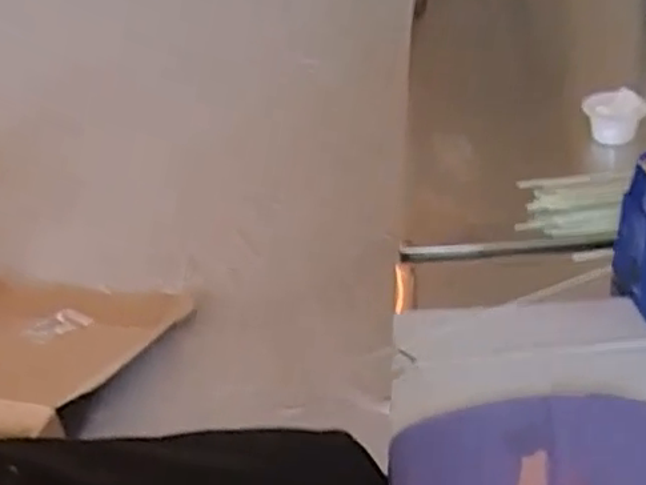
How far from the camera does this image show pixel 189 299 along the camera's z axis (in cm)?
130.5

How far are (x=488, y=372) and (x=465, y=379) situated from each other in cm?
1.5

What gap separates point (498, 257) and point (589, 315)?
0.090 meters

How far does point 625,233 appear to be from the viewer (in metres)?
0.496

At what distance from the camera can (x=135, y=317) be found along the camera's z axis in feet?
4.275

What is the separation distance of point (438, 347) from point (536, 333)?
63 millimetres

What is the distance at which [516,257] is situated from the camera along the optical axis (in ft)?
1.897

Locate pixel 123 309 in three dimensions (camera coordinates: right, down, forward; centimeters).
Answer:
(-31.6, 10.9, 132.0)

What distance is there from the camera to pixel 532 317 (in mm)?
516

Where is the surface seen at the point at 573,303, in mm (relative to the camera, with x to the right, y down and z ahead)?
(167, 40, 522)

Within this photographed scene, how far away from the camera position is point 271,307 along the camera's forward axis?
53.72 inches

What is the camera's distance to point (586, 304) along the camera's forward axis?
20.35 inches

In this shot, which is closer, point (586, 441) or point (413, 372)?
point (586, 441)

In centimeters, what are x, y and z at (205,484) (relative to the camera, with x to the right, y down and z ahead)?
(-5.5, 11.5, 38.2)

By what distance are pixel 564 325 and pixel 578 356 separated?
2.6 cm

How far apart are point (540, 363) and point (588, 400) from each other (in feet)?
0.150

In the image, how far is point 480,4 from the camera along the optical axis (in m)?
1.339

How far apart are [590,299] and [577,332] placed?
37 mm

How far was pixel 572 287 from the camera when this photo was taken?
1.752 feet
